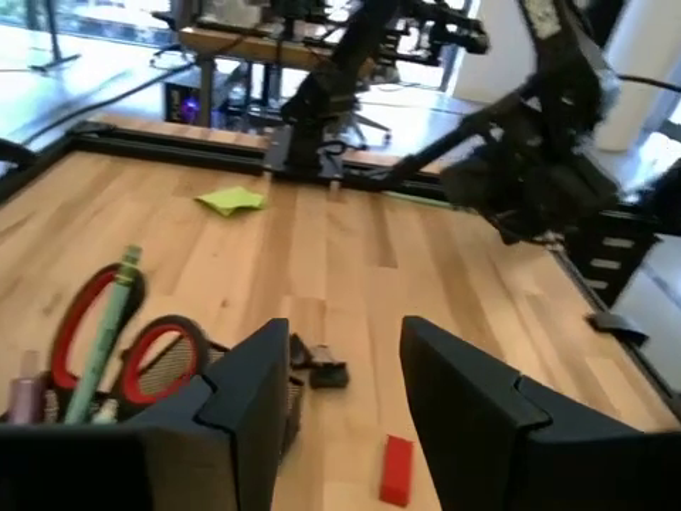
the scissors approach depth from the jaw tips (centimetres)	8.3
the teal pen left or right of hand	left
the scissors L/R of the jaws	left
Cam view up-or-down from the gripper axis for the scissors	down
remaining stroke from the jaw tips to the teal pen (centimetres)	9.5
